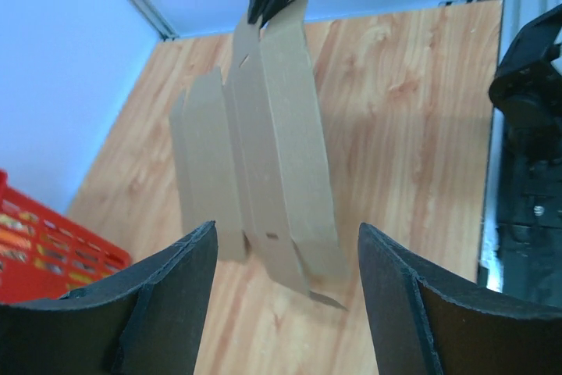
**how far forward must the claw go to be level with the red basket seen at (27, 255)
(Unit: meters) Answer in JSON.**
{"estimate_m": 0.094}

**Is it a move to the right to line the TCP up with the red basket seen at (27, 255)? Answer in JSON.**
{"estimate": false}

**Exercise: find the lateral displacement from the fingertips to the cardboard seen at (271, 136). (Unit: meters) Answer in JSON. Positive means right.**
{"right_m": -0.016}

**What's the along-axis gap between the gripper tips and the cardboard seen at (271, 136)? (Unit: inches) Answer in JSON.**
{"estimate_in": 6.0}

